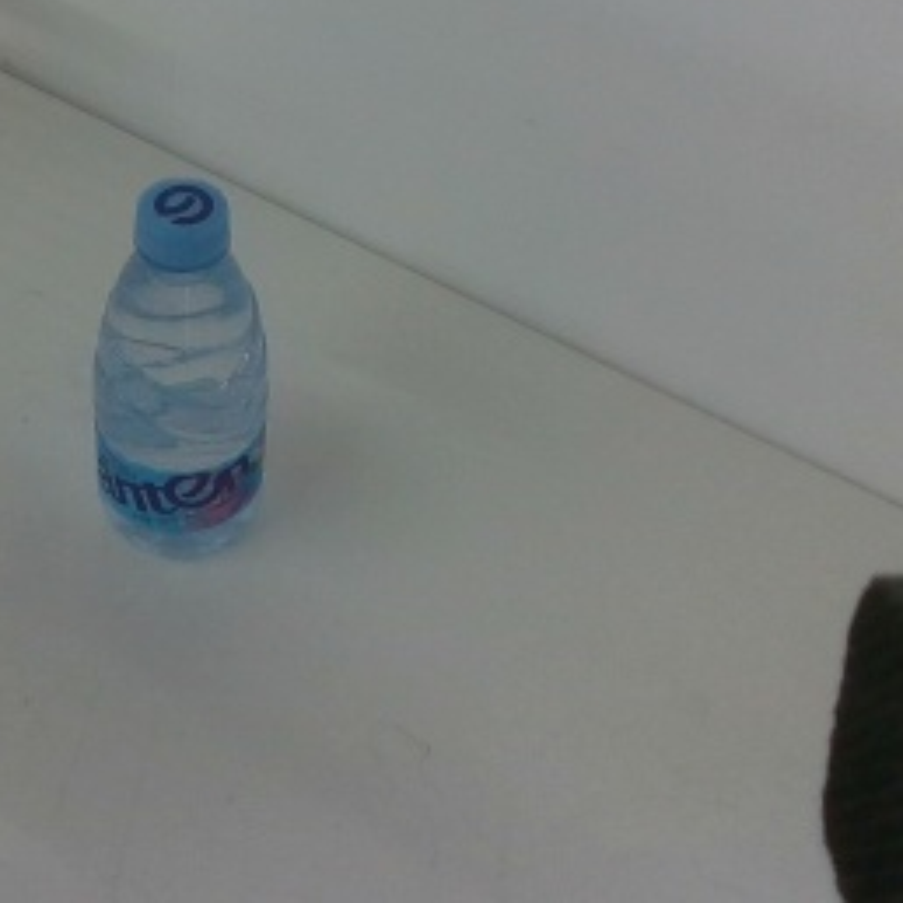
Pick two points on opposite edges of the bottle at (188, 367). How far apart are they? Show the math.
Real size: about 6.1 cm
Opposite edges: (96, 367), (267, 367)
Size in pixels = 267 - 96 = 171 px
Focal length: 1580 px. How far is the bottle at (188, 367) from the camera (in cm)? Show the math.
Depth = focal length * real size / size in pixels = 1580 * 6.1 / 171 = 56.4 cm
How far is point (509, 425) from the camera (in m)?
0.685
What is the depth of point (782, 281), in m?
0.626
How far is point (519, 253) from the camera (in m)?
0.699
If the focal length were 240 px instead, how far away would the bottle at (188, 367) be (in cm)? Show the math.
Depth = focal length * real size / size in pixels = 240 * 6.1 / 171 = 8.6 cm
